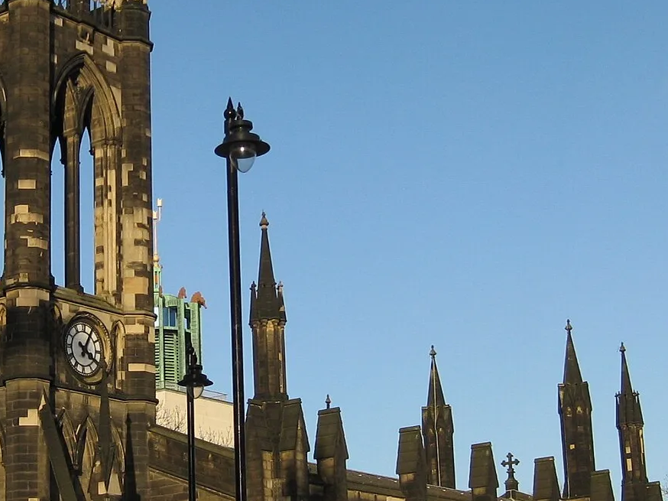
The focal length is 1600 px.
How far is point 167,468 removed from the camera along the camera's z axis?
4851cm

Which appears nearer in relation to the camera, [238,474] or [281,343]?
[238,474]

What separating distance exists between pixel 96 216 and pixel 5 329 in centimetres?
609

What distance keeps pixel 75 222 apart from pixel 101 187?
5.87 feet

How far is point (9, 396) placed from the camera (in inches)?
1815

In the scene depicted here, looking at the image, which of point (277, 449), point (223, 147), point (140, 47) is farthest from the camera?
point (140, 47)

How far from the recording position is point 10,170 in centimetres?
4860

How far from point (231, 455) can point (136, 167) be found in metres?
11.4

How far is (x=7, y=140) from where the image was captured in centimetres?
4931

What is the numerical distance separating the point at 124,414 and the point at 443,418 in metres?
26.7

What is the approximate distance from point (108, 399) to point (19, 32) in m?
11.9

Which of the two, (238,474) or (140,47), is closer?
(238,474)

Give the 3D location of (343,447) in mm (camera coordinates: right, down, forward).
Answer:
(275, 5860, 47766)

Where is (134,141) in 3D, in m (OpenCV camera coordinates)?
(-6.62, -3.60, 52.56)

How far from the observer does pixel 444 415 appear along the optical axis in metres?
73.5

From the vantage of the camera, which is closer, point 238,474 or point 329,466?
point 238,474

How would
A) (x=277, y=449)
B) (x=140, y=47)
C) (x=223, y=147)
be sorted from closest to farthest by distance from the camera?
(x=223, y=147) < (x=277, y=449) < (x=140, y=47)

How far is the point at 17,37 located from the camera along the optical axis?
49740mm

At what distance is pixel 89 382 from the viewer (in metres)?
48.6

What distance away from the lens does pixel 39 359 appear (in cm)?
4634

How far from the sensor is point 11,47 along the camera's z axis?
1965 inches

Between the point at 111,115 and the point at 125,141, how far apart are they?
985 mm

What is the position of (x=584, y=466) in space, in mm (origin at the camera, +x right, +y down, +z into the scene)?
(10925, 9496, 71219)
